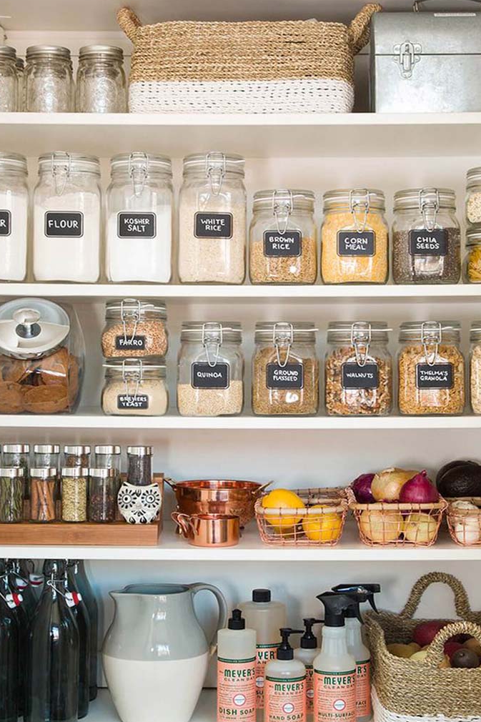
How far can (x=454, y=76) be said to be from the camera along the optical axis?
6.06 ft

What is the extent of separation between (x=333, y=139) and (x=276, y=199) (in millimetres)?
197

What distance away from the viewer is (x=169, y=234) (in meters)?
1.86

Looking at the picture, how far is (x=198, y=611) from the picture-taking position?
2.11 metres

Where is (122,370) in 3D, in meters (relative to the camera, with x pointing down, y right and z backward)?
(0.02, -0.24, -1.87)

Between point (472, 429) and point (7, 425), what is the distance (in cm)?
103

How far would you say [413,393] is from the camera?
1.86 m

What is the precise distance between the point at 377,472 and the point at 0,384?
2.79ft

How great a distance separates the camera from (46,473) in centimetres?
186

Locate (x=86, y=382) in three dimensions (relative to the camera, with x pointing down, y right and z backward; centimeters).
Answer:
(5, -35, -212)

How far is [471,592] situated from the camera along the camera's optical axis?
2.12 metres

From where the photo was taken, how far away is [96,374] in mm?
2124

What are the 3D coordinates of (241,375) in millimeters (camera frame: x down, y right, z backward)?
(30, 1, -1898)

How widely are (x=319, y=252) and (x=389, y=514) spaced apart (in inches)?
22.5

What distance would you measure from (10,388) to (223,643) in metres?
0.67

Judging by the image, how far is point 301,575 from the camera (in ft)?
6.95

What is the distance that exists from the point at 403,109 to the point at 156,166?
510mm

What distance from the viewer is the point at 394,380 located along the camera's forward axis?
208 cm
